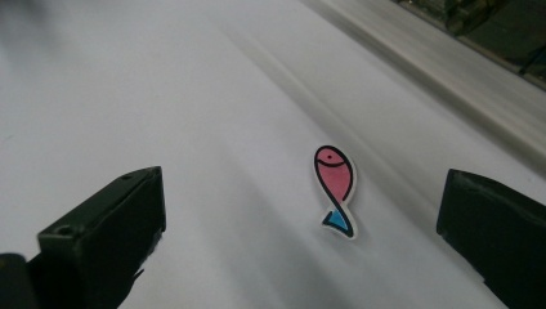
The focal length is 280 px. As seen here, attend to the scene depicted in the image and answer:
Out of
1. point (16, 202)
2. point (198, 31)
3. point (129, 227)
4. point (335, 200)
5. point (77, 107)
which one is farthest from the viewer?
point (198, 31)

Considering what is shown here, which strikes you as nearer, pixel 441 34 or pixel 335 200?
pixel 335 200

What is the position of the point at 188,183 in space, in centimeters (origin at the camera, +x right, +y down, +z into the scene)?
(-4.9, 1.7, 16.5)

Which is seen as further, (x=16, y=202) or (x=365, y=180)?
(x=16, y=202)

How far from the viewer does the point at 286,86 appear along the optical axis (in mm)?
188

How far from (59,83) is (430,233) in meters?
0.28

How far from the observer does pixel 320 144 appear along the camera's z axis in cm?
16.5

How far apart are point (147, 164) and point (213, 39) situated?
11.1 cm

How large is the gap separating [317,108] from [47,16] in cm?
27.8

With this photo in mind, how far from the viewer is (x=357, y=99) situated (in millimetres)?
176

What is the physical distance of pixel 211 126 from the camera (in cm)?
18.1

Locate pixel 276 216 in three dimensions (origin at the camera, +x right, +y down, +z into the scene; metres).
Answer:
(0.002, 0.033, 0.149)

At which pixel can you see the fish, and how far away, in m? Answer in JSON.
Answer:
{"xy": [335, 189], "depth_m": 0.146}

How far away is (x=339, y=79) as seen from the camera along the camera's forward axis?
185 millimetres

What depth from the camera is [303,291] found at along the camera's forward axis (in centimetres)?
13.1

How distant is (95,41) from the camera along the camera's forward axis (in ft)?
0.78

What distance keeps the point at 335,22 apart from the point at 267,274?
18.2cm

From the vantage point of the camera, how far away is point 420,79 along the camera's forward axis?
0.18 meters
